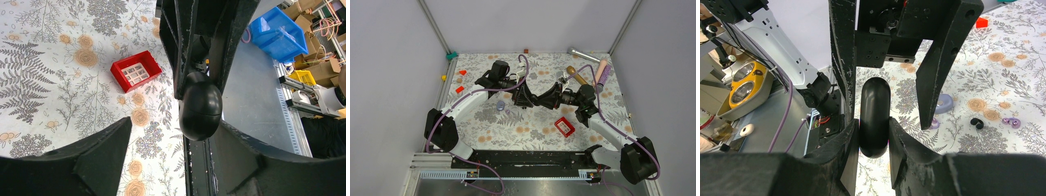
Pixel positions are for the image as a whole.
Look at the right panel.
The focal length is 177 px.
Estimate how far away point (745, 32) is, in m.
0.36
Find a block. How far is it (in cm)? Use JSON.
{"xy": [981, 23], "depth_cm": 59.8}
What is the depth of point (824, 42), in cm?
75.2
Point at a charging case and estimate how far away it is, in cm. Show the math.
Position in the image: (874, 102)
Edges: (872, 158), (876, 77)
Apparent size = sqrt((876 - 872)^2 + (158 - 77)^2) = 81 px
Physical size: about 6.4 cm
Depth = focal length * physical size / apparent size = 177 * 6.4 / 81 = 14.0 cm
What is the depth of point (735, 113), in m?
0.79
